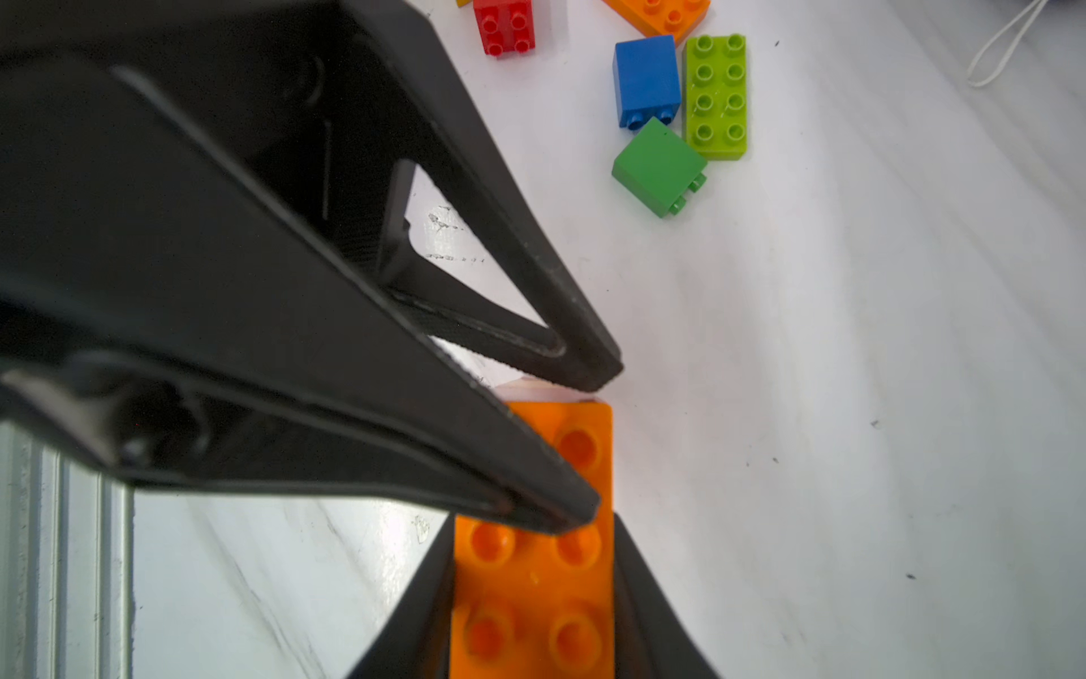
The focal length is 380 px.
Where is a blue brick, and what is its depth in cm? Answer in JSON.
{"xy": [646, 67], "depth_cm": 20.5}
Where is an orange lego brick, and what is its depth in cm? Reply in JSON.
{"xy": [533, 600], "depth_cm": 6.9}
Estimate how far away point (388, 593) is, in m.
0.209
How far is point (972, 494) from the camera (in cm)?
18.5
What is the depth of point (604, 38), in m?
0.226
